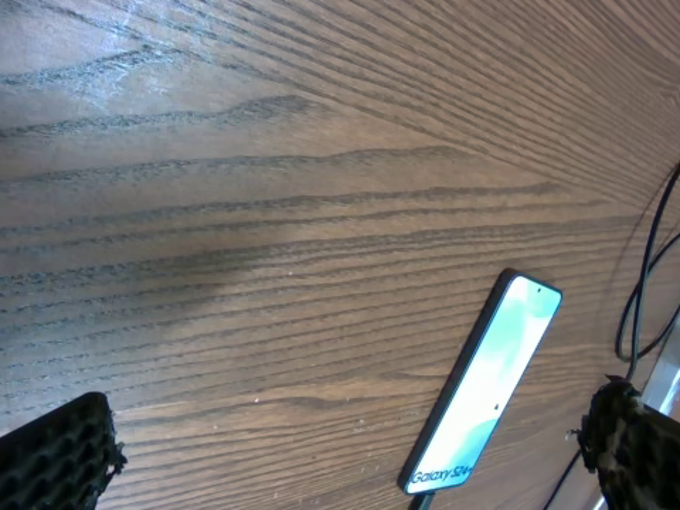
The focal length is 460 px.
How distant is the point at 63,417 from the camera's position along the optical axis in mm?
82

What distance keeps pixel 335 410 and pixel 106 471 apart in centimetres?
14.5

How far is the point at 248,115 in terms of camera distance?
0.485 ft

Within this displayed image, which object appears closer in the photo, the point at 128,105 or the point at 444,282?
the point at 128,105

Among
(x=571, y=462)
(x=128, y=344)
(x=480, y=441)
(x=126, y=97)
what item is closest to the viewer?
(x=126, y=97)

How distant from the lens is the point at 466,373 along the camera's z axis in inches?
10.85

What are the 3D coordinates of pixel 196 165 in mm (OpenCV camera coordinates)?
(-45, -28, 144)

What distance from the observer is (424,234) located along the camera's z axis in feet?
0.716

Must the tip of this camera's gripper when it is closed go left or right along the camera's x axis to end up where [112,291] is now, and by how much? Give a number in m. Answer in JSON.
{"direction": "left", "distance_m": 0.070}

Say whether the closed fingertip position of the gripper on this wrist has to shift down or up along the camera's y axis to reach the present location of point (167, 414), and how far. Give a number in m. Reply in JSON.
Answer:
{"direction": "down", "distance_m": 0.025}

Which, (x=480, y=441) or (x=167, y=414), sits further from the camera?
(x=480, y=441)

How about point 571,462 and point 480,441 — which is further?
point 571,462

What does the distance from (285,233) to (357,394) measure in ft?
0.342

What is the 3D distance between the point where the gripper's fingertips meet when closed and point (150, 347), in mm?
89

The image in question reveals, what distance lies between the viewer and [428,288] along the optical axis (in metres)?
0.235

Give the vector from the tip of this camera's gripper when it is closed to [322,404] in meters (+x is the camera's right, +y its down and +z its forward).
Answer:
(-0.007, 0.038, 0.125)

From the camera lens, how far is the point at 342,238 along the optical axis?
19.0 cm

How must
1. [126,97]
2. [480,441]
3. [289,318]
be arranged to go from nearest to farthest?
[126,97] → [289,318] → [480,441]

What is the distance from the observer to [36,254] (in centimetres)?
12.7

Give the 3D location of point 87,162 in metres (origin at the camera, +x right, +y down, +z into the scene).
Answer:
(-0.070, -0.026, 0.126)

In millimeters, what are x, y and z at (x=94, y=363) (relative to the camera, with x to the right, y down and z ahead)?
(-79, 35, 148)

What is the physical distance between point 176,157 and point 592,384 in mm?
452

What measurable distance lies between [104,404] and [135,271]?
0.060 metres

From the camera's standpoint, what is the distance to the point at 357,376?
0.747ft

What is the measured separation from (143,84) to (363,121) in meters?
0.079

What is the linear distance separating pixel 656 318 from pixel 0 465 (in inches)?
22.65

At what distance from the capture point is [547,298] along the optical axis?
11.76 inches
